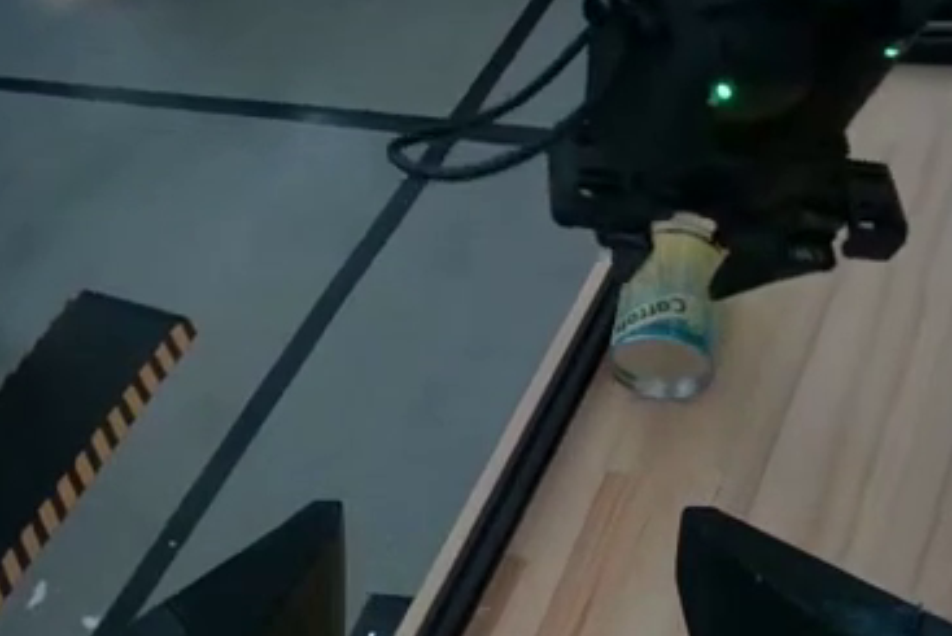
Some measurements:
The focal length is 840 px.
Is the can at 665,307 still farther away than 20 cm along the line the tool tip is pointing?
yep

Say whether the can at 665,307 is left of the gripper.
nope

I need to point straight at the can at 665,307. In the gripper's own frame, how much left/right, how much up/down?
right: 12.0 cm, down: 6.6 cm

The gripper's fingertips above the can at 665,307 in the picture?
nope

